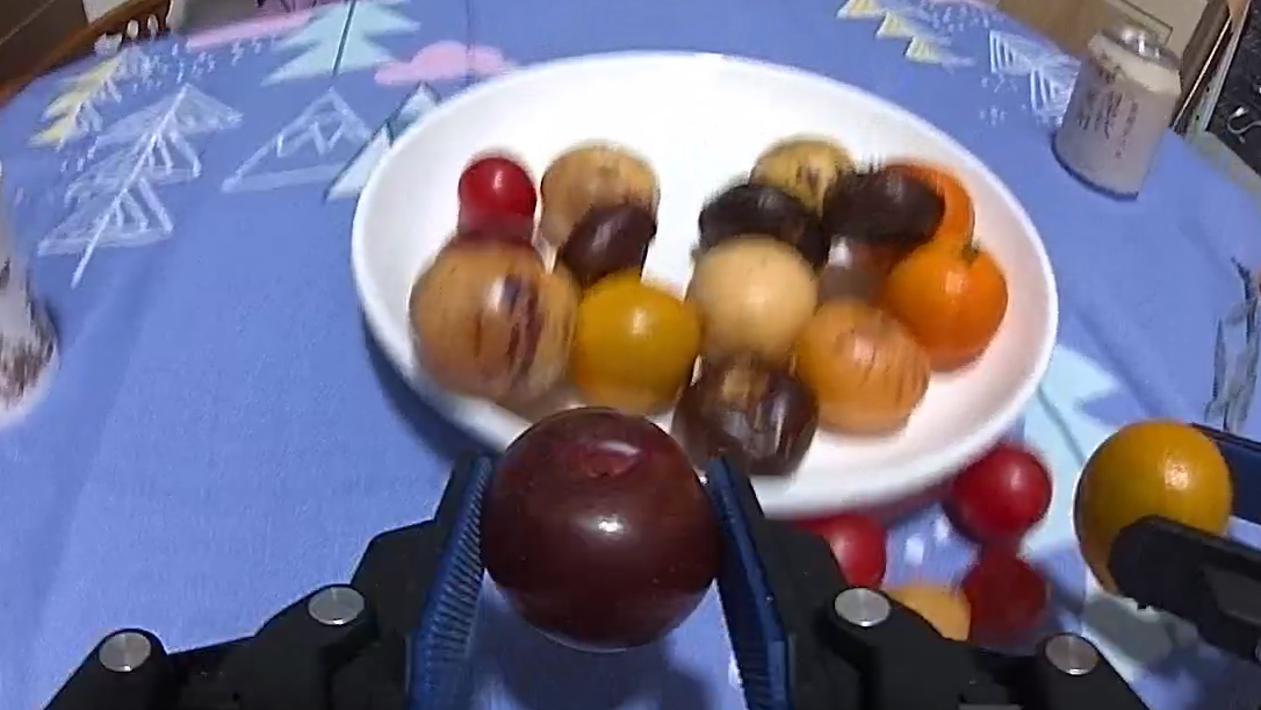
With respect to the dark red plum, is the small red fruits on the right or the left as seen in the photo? Right.
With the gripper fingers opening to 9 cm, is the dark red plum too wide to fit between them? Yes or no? No.
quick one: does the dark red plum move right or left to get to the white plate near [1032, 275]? Right.
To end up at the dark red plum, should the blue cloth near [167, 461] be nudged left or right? Right.
